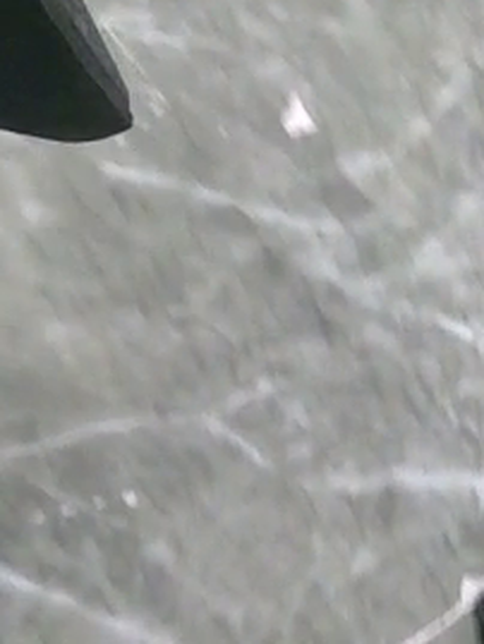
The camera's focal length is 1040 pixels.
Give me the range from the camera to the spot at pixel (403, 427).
0.363 m.
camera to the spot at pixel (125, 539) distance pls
0.322 m.
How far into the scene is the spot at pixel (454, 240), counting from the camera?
0.376 m.
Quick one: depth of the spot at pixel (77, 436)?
0.318 m.
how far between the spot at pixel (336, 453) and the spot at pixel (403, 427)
0.028 m.
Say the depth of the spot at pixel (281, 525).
0.343 m.
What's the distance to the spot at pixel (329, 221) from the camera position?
0.357 m.
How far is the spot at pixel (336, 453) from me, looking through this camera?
0.352 m.
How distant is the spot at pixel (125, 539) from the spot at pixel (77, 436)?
0.036 m.
